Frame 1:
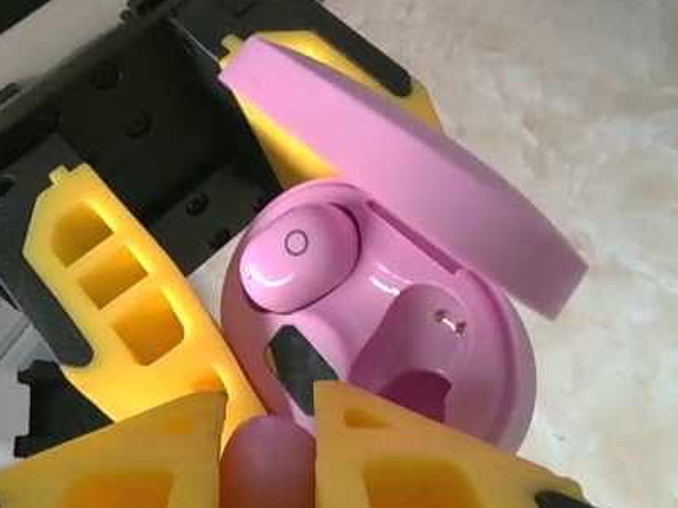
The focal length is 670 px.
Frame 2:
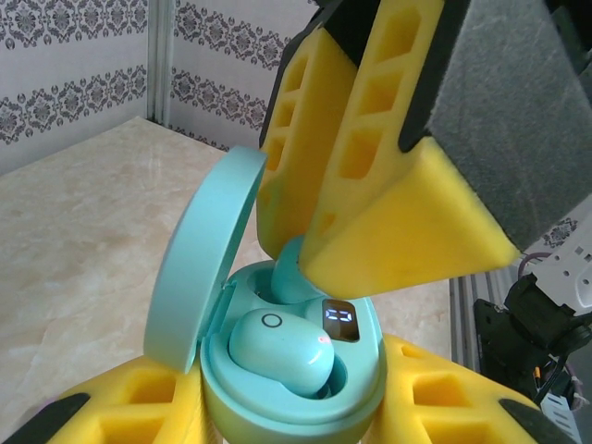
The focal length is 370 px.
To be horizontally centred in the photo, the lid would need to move right.
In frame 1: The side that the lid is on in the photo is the right.
